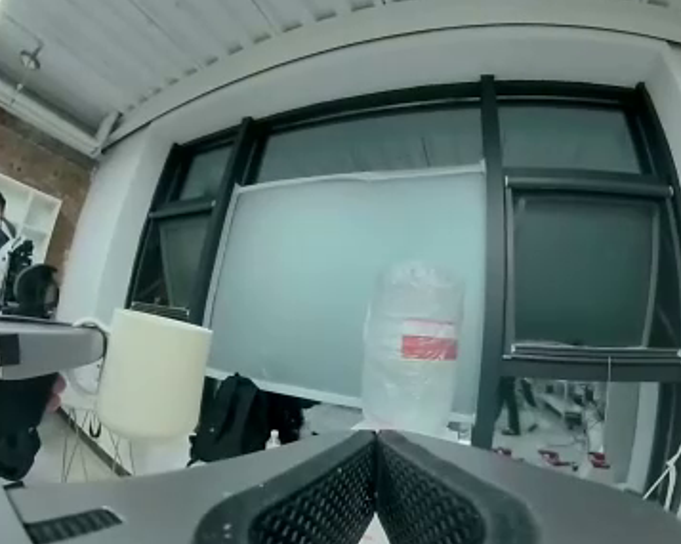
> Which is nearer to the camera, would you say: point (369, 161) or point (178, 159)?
point (369, 161)
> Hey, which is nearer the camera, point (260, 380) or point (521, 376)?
point (521, 376)
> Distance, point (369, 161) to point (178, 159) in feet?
about 6.3 feet
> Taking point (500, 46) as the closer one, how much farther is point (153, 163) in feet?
about 3.9 feet
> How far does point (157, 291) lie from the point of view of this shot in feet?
about 6.8 feet
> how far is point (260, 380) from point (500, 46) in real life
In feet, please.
about 7.2 feet
